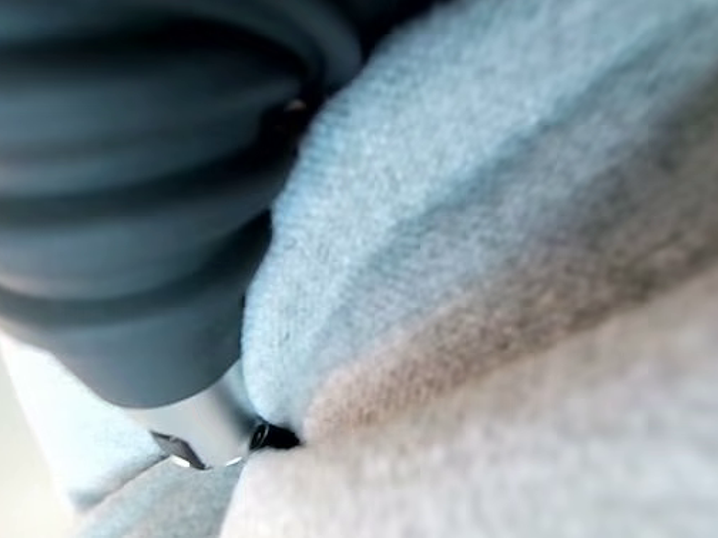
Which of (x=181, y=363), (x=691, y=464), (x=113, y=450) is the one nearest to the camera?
(x=691, y=464)

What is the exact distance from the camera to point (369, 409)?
51mm

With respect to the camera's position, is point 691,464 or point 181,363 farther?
point 181,363

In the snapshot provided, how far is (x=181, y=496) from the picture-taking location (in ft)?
0.261

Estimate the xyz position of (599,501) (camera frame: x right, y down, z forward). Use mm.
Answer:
(18, 18, 32)

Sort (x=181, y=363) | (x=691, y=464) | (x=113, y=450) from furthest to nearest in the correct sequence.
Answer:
(x=113, y=450)
(x=181, y=363)
(x=691, y=464)

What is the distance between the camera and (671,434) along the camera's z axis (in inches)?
1.21

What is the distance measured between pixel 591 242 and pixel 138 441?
0.322 feet

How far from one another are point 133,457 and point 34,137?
85 mm

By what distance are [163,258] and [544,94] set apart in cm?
4.1

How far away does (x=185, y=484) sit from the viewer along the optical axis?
0.269 ft

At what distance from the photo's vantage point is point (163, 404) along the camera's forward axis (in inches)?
2.67

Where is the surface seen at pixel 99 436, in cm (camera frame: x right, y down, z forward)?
(-5.9, 3.8, 9.6)

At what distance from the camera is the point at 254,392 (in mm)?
61

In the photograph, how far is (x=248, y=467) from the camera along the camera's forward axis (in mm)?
57

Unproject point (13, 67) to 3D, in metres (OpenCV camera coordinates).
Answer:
(-0.025, -0.015, 0.033)

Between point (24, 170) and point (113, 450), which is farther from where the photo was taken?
point (113, 450)

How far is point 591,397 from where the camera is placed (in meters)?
0.035

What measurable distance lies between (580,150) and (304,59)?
0.091 ft

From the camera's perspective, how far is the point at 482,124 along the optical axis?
4.6 cm

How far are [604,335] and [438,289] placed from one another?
0.056 feet

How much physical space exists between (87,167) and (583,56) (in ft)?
0.149
